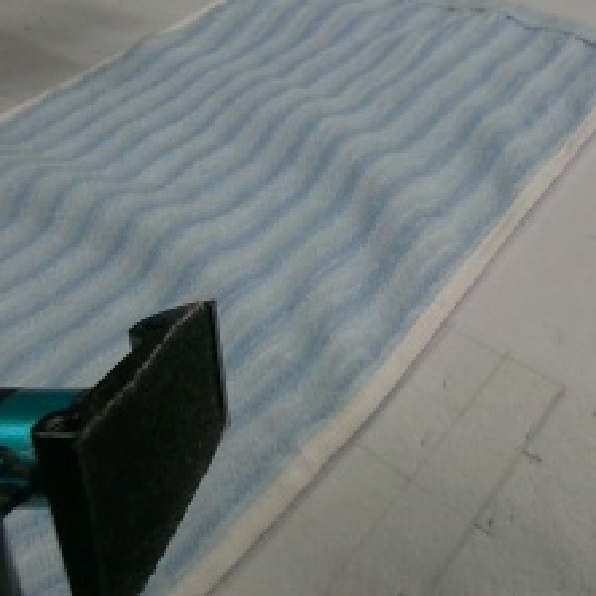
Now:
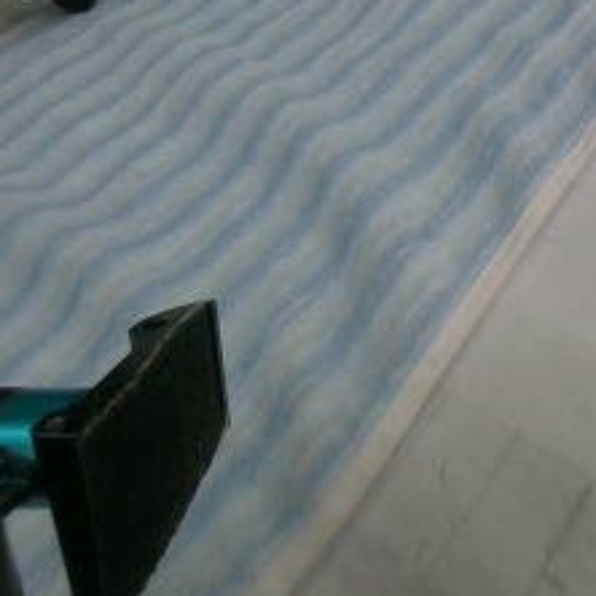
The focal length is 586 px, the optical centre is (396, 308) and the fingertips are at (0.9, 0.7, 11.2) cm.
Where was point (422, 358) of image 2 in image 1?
[433, 301]
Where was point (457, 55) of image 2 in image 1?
[464, 83]
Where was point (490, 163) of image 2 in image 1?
[490, 162]
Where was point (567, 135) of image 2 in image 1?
[553, 143]
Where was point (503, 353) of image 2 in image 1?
[497, 297]
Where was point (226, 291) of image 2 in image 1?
[273, 256]
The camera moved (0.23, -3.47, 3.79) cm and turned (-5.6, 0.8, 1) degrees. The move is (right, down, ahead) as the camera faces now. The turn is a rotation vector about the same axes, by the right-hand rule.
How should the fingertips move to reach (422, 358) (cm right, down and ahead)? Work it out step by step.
Match in image 1: (433, 301)
Lens distortion: small
With the camera's turn undone = (433, 301) rotated by (5.6, -0.8, -1) degrees = (424, 243)
Shift in y = 243 - 358 = -115 px
Pixels from centre = 243 - 308 = -65 px
Depth = (focal length * move down - pixels from centre * move ahead) / shift = (586 * (-3.47) - (-65) * 3.79) / (-115) = (-2033.42 - (-246.35)) / (-115) = -1787.07 / (-115) = 15.5 cm
Right of the camera = (x - centre x) * depth / focal length = (422 - 396) * 15.5 / 586 = 0.7 cm
Down from the camera = (y - centre y) * depth / focal length = (358 - 308) * 15.5 / 586 = 1.3 cm
Offset = (right, down, depth) - fingertips = (0.7, 1.3, 15.5) - (0.9, 0.7, 11.2) = (-0.2, 0.6, 4.3) cm
Between the fingers? no
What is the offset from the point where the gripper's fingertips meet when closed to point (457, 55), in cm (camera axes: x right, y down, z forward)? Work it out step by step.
Match in image 1: (464, 83)
Lens distortion: small
With the camera's turn undone = (464, 83) rotated by (5.6, -0.8, -1) degrees = (454, 14)
Shift in y = 14 - 55 = -41 px
Pixels from centre = 14 - 308 = -294 px
Depth = (focal length * move down - pixels from centre * move ahead) / shift = (586 * (-3.47) - (-294) * 3.79) / (-41) = (-2033.42 - (-1114.26)) / (-41) = -919.16 / (-41) = 22.4 cm
Right of the camera = (x - centre x) * depth / focal length = (457 - 396) * 22.4 / 586 = 2.3 cm
Down from the camera = (y - centre y) * depth / focal length = (55 - 308) * 22.4 / 586 = -9.7 cm
Offset = (right, down, depth) - fingertips = (2.3, -9.7, 22.4) - (0.9, 0.7, 11.2) = (1.4, -10.4, 11.2) cm
Between the fingers? no
